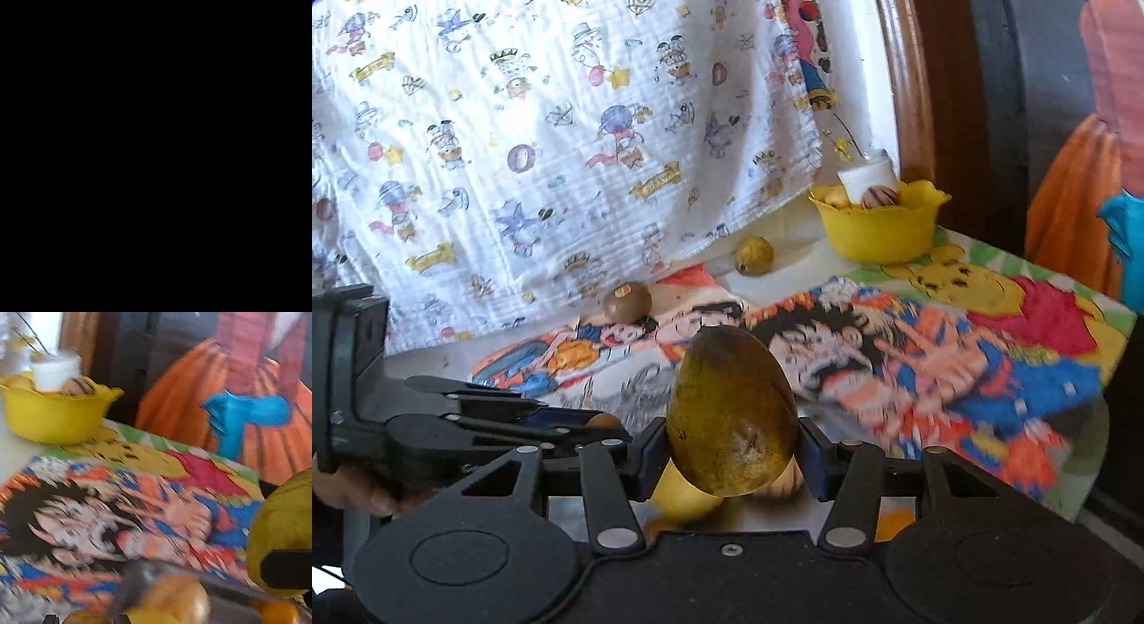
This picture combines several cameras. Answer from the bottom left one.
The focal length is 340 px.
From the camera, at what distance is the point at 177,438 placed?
951mm

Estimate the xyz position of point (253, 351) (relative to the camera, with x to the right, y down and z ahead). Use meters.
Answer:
(0.272, -0.324, 0.853)

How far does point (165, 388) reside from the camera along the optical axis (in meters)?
0.901

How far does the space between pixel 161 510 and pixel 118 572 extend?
14.2 cm

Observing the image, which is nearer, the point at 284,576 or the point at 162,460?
the point at 284,576

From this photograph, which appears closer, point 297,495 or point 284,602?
point 297,495

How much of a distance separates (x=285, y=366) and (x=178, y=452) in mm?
456

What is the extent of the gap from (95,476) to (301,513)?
13.43 inches

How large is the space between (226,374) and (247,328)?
5.79 inches

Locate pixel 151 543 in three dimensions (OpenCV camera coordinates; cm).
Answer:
(-0.4, 8.1, 35.5)

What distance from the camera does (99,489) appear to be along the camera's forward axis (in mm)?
441

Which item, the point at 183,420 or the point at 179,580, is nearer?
the point at 179,580

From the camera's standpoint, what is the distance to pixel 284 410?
90.4cm

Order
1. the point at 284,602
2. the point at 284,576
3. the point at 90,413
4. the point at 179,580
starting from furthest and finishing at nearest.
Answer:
1. the point at 90,413
2. the point at 284,602
3. the point at 179,580
4. the point at 284,576

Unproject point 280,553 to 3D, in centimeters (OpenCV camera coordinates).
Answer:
(6.2, 3.8, 15.3)

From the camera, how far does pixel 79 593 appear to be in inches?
10.01

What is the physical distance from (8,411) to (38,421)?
0.060 m

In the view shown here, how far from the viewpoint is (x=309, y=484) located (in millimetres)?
161

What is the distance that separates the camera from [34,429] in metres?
0.512

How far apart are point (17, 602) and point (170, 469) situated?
39.5cm

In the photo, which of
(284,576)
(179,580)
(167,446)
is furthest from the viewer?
(167,446)

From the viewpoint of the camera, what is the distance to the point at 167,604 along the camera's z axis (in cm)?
21.7

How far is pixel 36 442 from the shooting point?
1.766 ft
